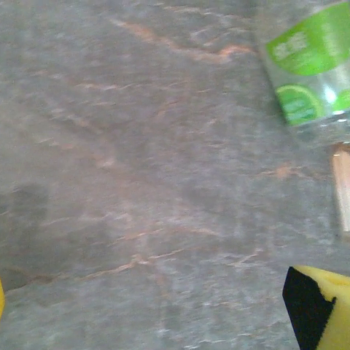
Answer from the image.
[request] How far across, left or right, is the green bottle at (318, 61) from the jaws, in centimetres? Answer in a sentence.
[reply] The side offset from the fingertips to the green bottle at (318, 61) works out to 12.8 centimetres to the right.
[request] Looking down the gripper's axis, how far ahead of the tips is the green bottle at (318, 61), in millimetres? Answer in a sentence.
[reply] Looking down the gripper's axis, the fingertips are behind the green bottle at (318, 61) by 156 millimetres.
